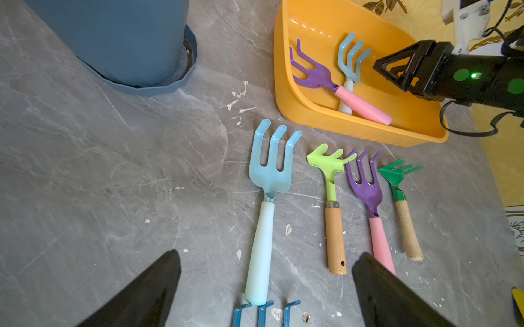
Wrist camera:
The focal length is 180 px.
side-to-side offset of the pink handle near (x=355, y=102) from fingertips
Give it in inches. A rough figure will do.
Right 6 in.
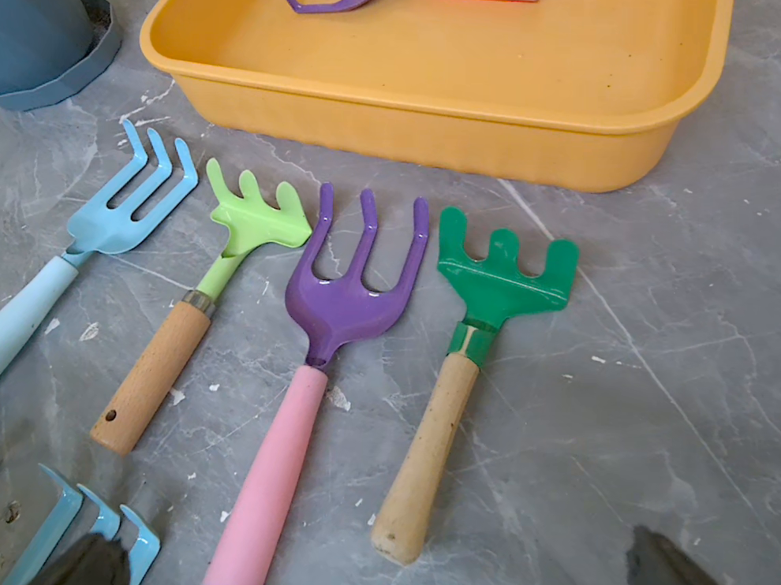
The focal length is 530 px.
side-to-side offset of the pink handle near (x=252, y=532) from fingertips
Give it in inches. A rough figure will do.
Left 2 in.
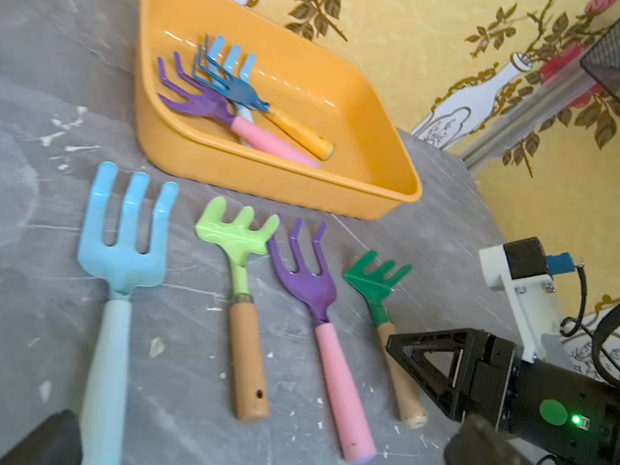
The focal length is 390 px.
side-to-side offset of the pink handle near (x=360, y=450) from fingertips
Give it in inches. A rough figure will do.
Right 3 in.
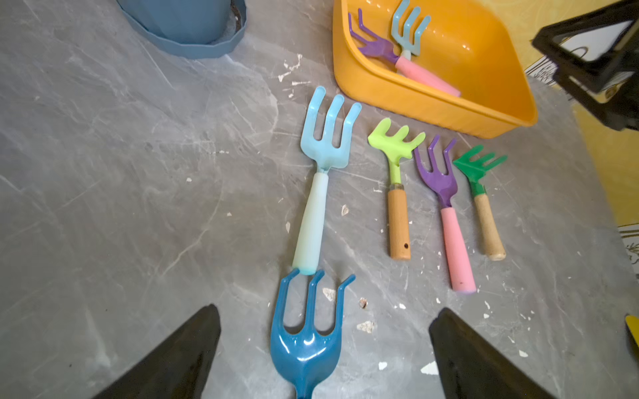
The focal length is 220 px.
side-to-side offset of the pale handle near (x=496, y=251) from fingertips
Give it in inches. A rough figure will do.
Right 9 in.
